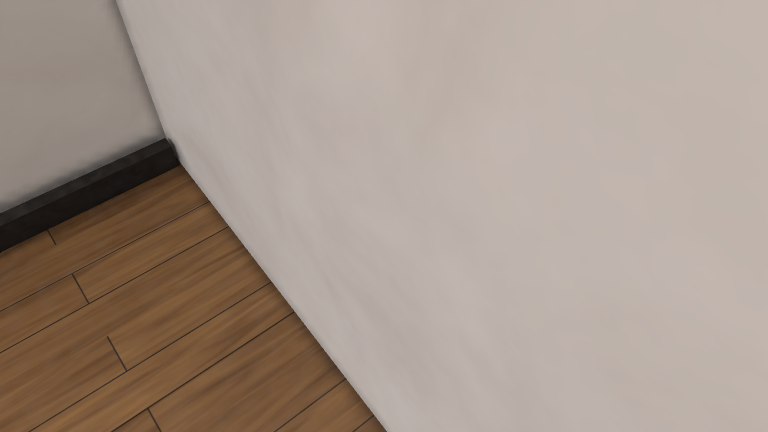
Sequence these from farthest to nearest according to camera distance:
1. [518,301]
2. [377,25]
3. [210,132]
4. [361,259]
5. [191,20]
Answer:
[210,132] → [191,20] → [361,259] → [518,301] → [377,25]

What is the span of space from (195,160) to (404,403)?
2.823 ft

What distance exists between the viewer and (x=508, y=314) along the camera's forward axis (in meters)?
0.58

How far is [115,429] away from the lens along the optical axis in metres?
1.25

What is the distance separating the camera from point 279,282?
1412 mm

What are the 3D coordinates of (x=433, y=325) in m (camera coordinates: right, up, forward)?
(0.066, -0.147, 0.750)

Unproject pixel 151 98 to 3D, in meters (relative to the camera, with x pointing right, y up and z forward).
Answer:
(-0.643, 0.325, 1.549)

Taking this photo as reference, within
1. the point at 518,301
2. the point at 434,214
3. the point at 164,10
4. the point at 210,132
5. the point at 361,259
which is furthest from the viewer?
the point at 210,132

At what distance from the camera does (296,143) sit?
82.2 centimetres

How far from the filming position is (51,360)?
132.9 cm

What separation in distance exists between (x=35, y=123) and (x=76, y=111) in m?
0.10

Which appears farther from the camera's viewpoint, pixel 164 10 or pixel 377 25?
pixel 164 10

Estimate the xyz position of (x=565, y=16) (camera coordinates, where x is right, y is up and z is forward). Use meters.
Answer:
(0.111, 0.122, 0.342)

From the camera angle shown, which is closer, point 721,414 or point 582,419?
point 721,414

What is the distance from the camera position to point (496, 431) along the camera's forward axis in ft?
2.49

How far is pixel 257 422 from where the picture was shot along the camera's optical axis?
4.187 ft

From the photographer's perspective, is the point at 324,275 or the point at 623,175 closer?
the point at 623,175

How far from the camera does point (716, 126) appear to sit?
300mm

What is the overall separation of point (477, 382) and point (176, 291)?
0.98 meters

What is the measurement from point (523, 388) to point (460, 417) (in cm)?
24.3

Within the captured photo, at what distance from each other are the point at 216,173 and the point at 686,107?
3.951 feet

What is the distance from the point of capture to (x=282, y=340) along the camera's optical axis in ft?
4.57

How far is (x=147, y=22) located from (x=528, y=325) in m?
1.02
